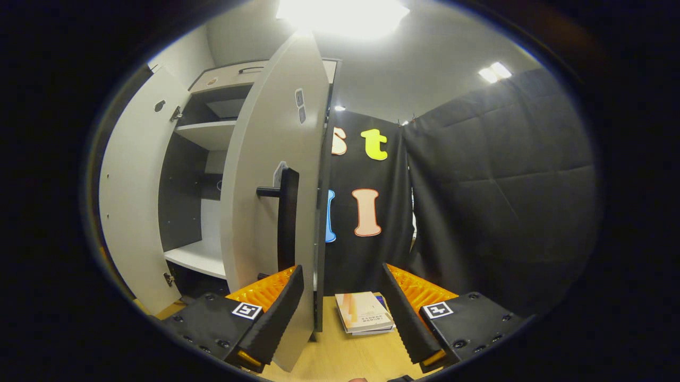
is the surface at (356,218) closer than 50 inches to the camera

yes

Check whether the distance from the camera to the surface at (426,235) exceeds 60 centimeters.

yes

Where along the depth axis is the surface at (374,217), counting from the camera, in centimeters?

Close to 97.6 centimeters.

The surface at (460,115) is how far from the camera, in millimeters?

Approximately 659 millimeters.

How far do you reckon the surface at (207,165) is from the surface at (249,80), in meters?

~0.447 meters

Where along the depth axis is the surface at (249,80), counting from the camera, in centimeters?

I'd estimate 35.0 centimeters.

